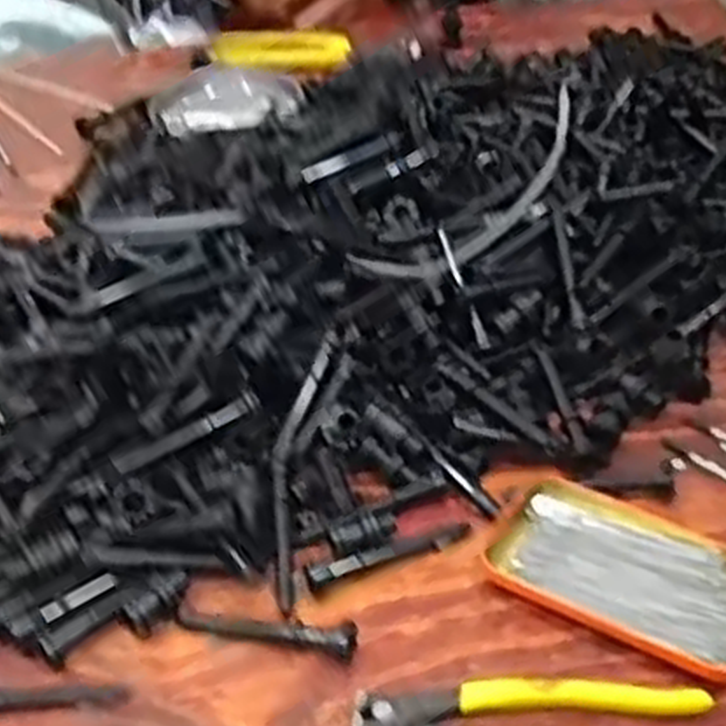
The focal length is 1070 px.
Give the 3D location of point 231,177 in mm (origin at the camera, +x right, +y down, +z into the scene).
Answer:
(-99, -140, 831)

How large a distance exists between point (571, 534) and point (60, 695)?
281 mm

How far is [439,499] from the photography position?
617mm

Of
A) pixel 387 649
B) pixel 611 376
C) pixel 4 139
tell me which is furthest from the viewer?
pixel 4 139

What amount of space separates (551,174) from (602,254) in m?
0.082

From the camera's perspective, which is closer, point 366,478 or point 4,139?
point 366,478

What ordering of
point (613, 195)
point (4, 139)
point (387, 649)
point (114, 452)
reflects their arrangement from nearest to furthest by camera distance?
point (387, 649), point (114, 452), point (613, 195), point (4, 139)

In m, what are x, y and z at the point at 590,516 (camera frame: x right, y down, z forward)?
(0.126, 0.085, 0.585)

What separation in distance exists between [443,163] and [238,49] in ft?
1.395

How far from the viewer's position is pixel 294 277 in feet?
2.231

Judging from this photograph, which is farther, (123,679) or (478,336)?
(478,336)

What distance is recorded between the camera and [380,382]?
2.177ft

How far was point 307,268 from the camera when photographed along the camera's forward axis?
68.5cm

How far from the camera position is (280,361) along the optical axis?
66.2 centimetres

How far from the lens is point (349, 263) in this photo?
27.67 inches

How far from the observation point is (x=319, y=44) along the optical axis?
1.095m

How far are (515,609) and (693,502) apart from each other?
0.435 feet

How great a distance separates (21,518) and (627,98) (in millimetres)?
543

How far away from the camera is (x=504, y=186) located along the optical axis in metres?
0.767

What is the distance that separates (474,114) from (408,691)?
48.1cm

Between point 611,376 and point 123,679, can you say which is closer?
point 123,679

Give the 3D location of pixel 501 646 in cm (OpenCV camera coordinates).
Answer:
(7.1, 14.5, 53.8)

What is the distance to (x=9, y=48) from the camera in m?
1.372
